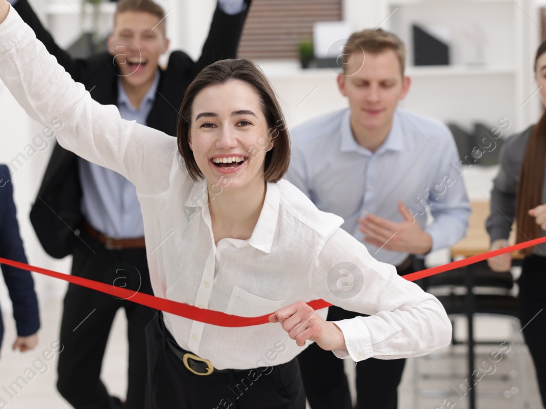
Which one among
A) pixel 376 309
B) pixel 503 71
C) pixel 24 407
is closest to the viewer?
pixel 376 309

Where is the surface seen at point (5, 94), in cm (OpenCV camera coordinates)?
(-183, -76, 545)

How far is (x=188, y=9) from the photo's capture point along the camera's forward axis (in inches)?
229

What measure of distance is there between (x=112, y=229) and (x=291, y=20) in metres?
3.51

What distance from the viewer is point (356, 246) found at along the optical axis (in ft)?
5.46

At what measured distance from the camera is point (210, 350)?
1.81 m

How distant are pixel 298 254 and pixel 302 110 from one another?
4256 millimetres

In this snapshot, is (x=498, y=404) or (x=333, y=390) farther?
(x=498, y=404)

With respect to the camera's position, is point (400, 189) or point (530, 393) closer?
point (400, 189)

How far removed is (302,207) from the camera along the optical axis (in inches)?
69.0

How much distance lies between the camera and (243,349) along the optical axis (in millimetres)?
1815

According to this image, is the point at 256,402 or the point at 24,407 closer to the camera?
the point at 256,402

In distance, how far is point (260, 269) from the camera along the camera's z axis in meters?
1.75

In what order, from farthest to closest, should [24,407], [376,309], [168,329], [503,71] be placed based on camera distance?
[503,71], [24,407], [168,329], [376,309]

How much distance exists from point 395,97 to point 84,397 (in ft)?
4.92

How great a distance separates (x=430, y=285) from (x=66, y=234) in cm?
200

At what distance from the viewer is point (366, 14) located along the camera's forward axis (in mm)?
5860

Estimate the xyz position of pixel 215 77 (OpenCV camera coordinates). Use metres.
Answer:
(-0.12, -0.26, 1.67)

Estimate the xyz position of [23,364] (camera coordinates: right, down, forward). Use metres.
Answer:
(-1.39, 0.89, 4.50)

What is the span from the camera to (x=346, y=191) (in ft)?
8.76

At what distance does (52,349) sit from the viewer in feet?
15.5

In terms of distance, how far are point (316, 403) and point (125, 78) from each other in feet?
4.23

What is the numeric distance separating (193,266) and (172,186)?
185mm
